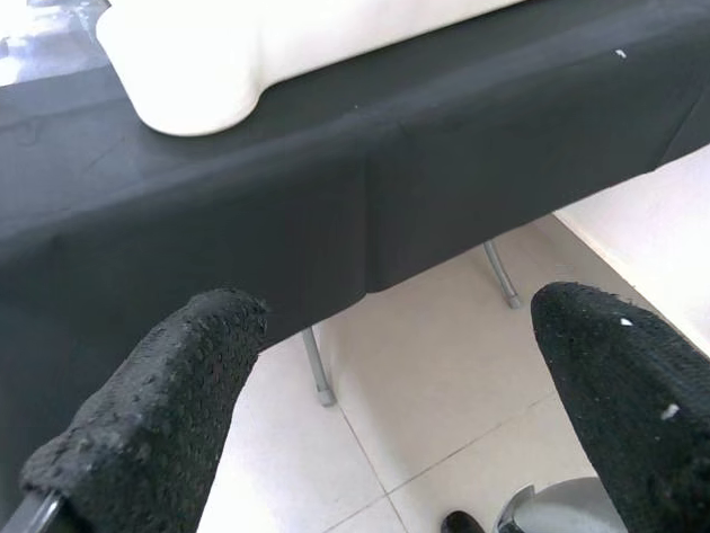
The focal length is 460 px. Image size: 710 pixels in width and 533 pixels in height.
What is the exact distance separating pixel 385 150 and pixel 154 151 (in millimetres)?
129

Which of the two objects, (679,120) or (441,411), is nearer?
(679,120)

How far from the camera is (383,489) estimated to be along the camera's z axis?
807 mm

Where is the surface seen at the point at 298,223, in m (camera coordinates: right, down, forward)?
(-0.035, -0.026, 0.279)

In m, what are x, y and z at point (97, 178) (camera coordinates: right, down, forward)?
(-0.131, -0.045, 0.234)

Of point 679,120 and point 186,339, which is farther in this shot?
point 679,120

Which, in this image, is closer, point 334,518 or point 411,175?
point 411,175

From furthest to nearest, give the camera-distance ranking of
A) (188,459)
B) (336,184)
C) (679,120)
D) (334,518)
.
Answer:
(334,518)
(679,120)
(336,184)
(188,459)

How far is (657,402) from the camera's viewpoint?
63 mm

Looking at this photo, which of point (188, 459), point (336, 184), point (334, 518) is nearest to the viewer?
point (188, 459)

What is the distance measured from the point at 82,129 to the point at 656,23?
397 mm

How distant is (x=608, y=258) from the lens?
0.982 meters

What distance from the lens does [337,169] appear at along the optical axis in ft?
0.870

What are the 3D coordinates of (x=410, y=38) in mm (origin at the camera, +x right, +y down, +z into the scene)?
(38, -157, 313)

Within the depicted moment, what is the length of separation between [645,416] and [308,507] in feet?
2.720

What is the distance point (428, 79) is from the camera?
0.288 meters

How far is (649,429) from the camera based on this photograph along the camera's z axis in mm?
64

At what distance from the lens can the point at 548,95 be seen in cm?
30.2

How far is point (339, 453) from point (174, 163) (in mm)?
719

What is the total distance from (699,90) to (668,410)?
43.0 cm

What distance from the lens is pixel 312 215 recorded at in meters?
0.280

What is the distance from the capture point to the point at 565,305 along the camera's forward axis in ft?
0.280
